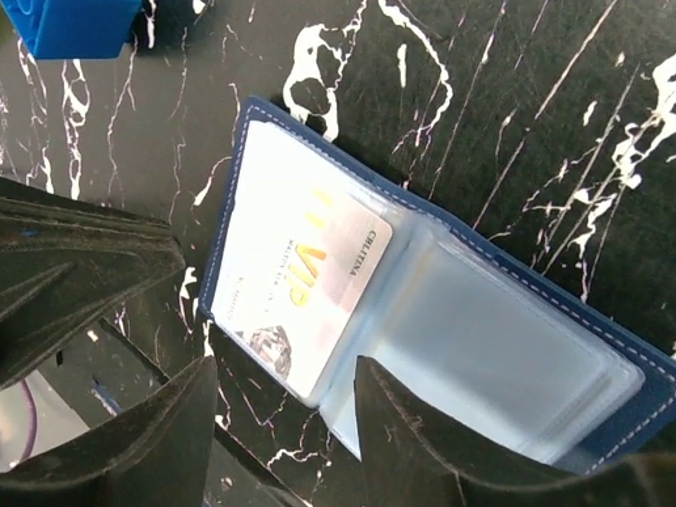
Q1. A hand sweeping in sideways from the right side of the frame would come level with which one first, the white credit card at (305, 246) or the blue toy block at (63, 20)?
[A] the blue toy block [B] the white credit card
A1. B

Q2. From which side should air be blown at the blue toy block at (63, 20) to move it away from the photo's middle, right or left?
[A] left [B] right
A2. B

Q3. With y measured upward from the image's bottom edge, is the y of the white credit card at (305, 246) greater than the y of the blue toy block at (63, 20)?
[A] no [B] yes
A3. A

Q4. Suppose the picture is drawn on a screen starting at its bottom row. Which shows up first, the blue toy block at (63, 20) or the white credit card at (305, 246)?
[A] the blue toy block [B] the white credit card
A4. B

